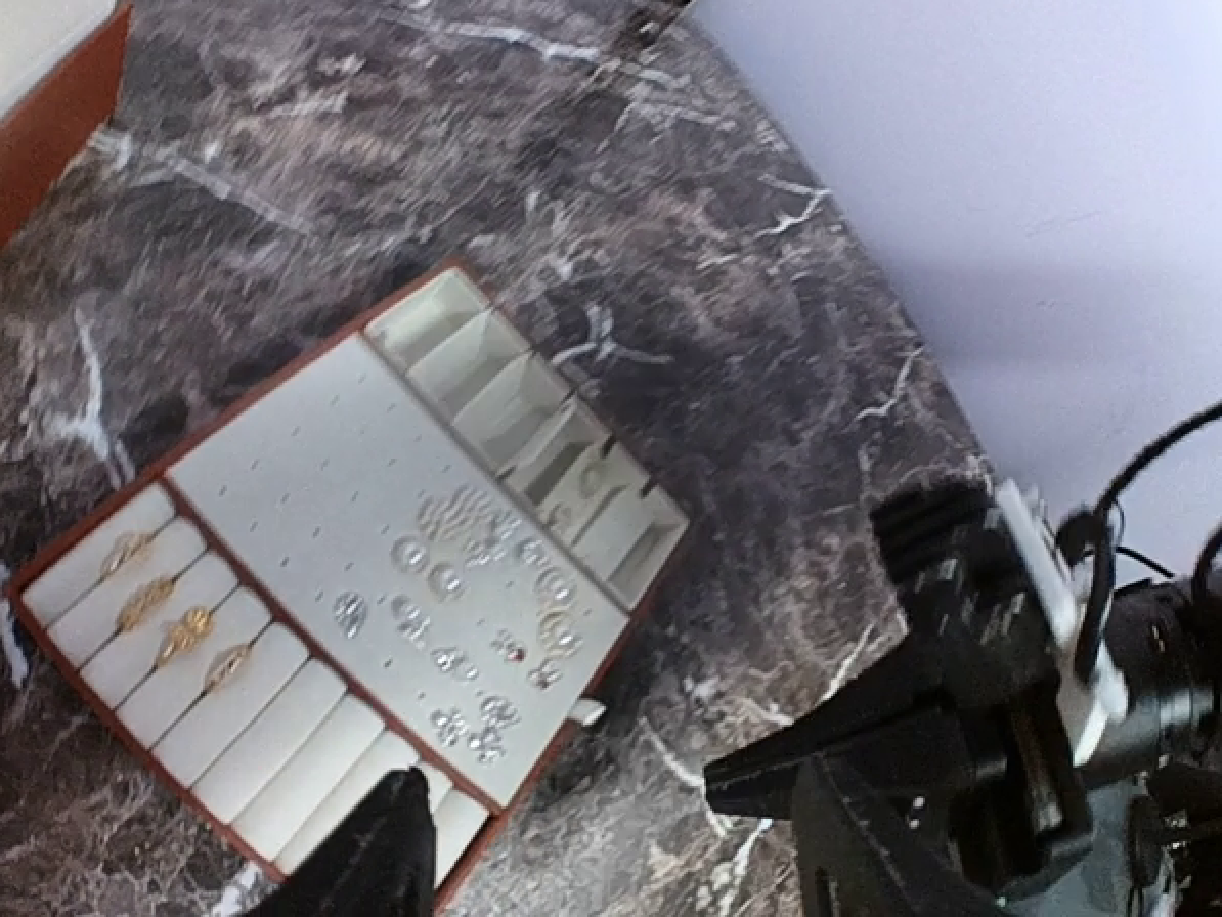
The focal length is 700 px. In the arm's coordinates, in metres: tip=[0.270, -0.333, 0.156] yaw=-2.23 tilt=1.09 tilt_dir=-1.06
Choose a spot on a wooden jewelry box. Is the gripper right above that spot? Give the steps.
Wooden jewelry box: at (387, 570)
Going straight down, the gripper lands at: (362, 794)
Error right in the image ≈ 0.000 m
Error up in the image ≈ 0.071 m
Image right, in the arm's axes = (cos(yaw), sin(yaw)) = (cos(-2.23), sin(-2.23)) = (-0.612, -0.790)
Image up, in the arm's axes = (-sin(yaw), cos(yaw)) = (0.790, -0.612)
Move = error right × image right + error up × image up = 0.000 × (-0.612, -0.790) + 0.071 × (0.790, -0.612) = (0.056, -0.043) m
Target = tip + move = (0.270, -0.333) + (0.056, -0.043) = (0.326, -0.376) m
Distance to move = √(0.056² + (-0.043)²) = 0.071 m
Lined up (within 0.02 m)? 0.071 ≥ 0.02, so no
